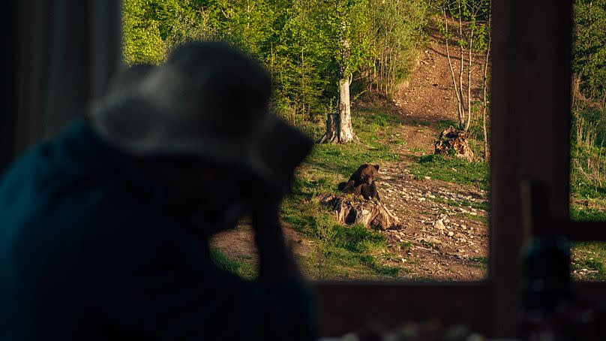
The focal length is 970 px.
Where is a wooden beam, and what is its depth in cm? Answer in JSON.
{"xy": [402, 304], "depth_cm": 253.8}
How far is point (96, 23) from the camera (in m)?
2.547
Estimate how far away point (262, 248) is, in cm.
233.7
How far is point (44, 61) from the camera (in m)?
2.553
